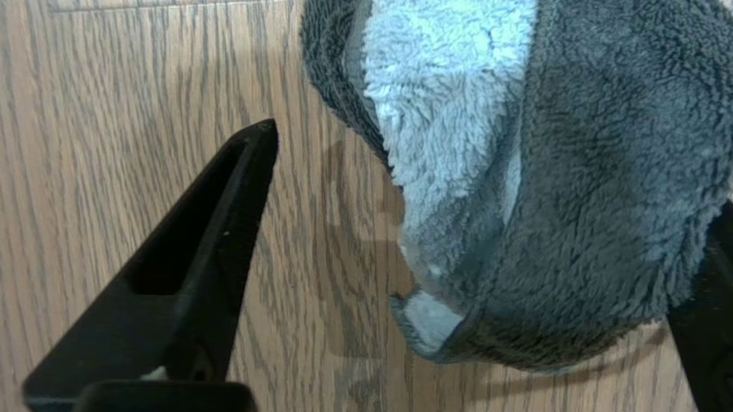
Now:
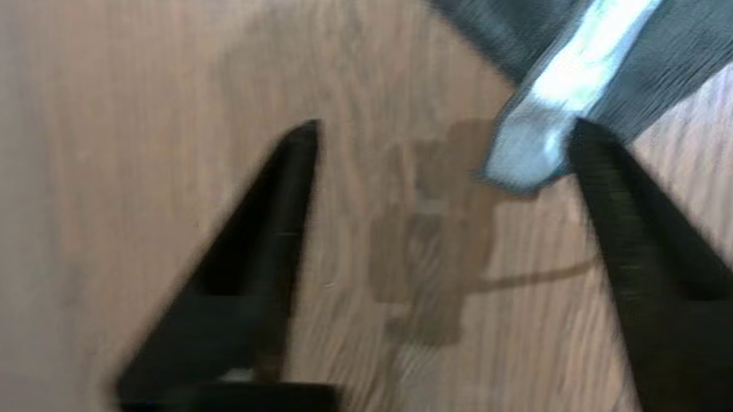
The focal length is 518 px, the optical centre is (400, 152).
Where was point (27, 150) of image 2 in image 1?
out of view
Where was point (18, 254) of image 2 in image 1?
out of view
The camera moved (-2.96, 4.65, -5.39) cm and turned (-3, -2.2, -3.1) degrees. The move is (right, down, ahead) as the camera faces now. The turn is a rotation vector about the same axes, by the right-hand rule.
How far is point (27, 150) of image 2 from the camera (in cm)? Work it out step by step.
Match in image 1: out of view, so can't triangulate
Depth: about 31.6 cm
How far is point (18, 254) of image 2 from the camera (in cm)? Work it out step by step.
Match in image 1: out of view, so can't triangulate
Depth: about 33.6 cm
